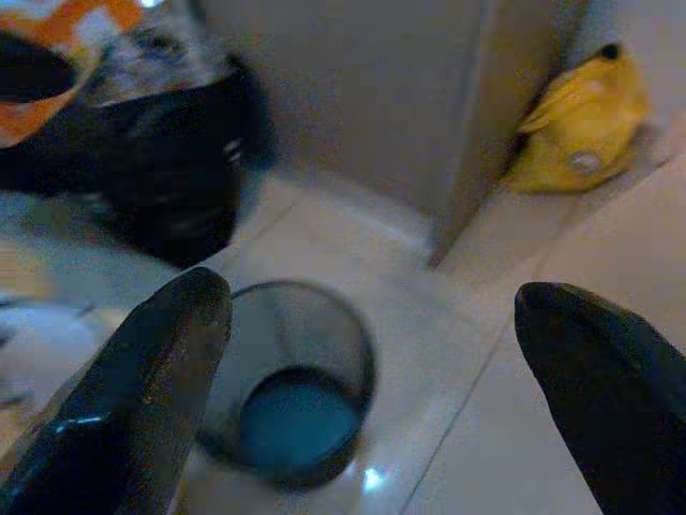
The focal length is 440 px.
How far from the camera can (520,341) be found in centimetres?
10.4

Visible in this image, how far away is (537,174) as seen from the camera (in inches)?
37.10

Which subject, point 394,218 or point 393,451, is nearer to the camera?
point 393,451

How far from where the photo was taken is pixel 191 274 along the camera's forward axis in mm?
90

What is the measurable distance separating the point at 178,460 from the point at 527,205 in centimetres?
105.0

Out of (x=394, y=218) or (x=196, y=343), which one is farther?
(x=394, y=218)

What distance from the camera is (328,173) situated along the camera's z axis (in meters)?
1.012

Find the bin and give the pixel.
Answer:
(295, 409)

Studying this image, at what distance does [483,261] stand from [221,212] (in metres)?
0.570

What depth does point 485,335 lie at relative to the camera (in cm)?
82.3

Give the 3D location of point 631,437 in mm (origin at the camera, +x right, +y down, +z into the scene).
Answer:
(45, 29, 67)

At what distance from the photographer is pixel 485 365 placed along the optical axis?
2.591 ft

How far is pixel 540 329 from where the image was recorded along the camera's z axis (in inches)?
3.61

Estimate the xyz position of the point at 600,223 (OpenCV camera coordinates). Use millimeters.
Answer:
(570, -64, 958)

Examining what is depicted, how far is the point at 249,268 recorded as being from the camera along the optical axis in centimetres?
92.9

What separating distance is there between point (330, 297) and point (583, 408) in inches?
22.40

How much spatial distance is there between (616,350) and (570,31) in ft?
3.384

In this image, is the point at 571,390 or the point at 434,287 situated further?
the point at 434,287
